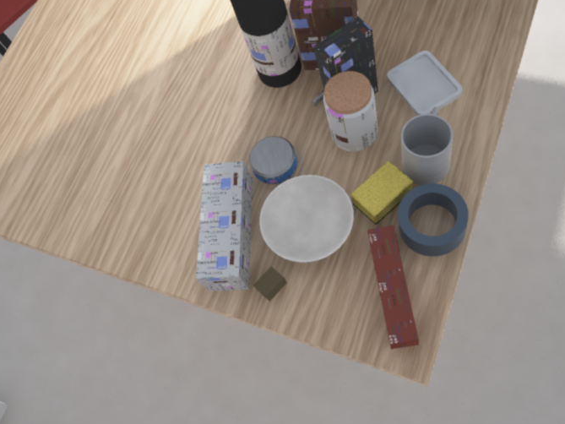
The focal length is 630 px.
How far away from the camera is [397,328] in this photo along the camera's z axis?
3.125ft

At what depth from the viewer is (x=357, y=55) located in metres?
1.05

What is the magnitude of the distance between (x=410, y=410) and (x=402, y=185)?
84.2cm

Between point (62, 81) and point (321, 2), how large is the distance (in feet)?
2.01

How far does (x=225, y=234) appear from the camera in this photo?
1037 millimetres

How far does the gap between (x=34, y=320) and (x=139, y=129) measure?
1.02m

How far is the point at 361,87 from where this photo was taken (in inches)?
40.23

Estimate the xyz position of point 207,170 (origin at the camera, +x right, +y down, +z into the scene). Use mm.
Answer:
(-132, -73, 1095)

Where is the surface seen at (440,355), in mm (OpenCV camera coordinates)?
(424, 384, 1696)

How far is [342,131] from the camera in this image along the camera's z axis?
42.10 inches

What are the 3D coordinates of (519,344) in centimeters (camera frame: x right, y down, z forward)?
(62.5, 34.8, 167.0)

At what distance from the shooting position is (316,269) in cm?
105.6

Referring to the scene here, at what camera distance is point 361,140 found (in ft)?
3.60

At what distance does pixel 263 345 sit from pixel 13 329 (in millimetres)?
821

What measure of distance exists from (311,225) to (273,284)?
0.13 m

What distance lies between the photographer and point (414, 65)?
117.9 centimetres

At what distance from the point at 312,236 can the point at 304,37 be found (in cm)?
36.4

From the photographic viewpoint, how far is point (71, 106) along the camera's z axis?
1.31m
